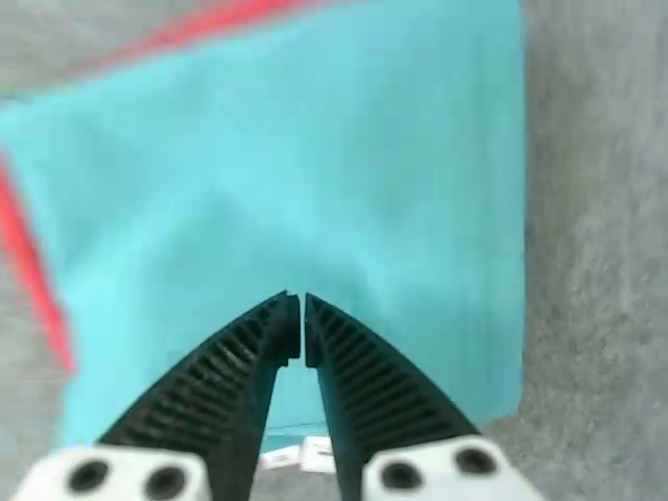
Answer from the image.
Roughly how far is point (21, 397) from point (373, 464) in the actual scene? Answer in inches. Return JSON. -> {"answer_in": 7.4}
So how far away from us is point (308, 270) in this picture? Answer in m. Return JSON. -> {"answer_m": 0.167}
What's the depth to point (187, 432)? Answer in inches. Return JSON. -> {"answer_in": 3.3}
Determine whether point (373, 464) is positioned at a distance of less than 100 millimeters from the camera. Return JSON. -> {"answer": true}
